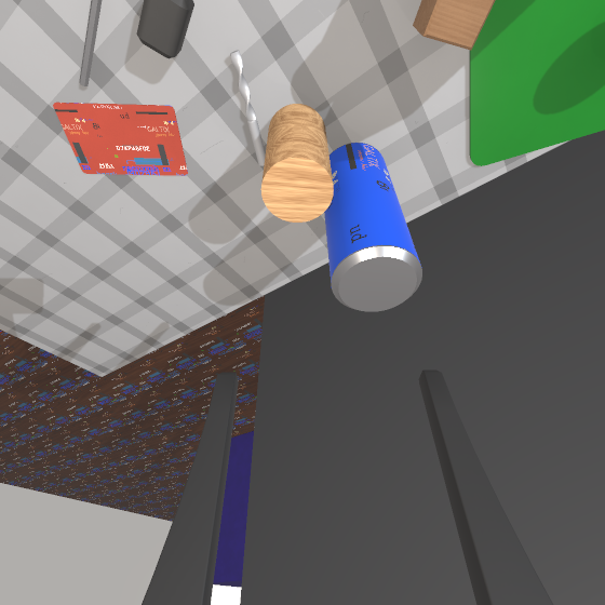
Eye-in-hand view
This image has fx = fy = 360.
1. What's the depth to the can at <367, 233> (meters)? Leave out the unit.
0.200
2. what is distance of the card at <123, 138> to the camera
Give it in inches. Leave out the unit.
10.9
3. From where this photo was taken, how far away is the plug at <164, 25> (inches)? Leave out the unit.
8.1
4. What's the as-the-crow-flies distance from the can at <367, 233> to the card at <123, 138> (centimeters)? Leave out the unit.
20.8
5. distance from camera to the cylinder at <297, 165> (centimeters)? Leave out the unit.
20.7
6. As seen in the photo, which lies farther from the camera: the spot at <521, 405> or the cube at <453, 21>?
spot at <521, 405>
